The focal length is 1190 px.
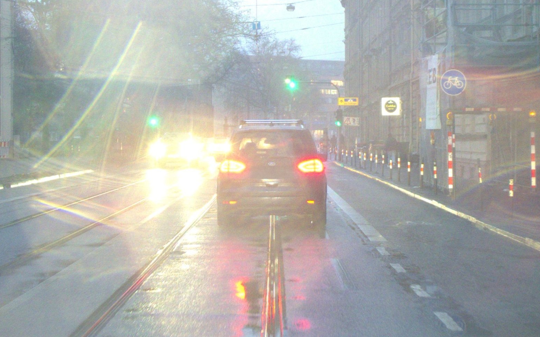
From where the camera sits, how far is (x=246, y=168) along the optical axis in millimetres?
19004

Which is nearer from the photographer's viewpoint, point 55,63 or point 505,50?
point 505,50

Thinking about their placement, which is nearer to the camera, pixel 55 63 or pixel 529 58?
pixel 529 58

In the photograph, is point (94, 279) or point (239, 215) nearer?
point (94, 279)

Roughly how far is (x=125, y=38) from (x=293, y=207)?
142ft

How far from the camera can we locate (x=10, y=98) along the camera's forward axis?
203ft

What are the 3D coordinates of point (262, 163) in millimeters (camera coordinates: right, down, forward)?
(-122, -73, 18892)

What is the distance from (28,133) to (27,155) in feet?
4.35

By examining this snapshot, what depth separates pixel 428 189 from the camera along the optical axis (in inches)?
1082

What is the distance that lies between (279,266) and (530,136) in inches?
630

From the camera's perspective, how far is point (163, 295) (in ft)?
37.6

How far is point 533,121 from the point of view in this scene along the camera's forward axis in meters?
32.9

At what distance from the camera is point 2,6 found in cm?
6176

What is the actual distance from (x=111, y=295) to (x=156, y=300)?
0.42 metres

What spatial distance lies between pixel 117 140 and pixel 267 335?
43695 millimetres

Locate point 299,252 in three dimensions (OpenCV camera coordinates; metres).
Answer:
(0.46, 1.33, 18.84)

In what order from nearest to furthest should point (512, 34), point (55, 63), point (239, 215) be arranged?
point (239, 215) < point (512, 34) < point (55, 63)

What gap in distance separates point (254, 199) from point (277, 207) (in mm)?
387

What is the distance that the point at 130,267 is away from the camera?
13.8m

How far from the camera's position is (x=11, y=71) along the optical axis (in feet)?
203

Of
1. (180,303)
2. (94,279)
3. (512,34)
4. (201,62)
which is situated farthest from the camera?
(201,62)

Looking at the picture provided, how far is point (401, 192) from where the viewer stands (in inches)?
1086

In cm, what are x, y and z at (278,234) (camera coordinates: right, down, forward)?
(14, 105, 1901)
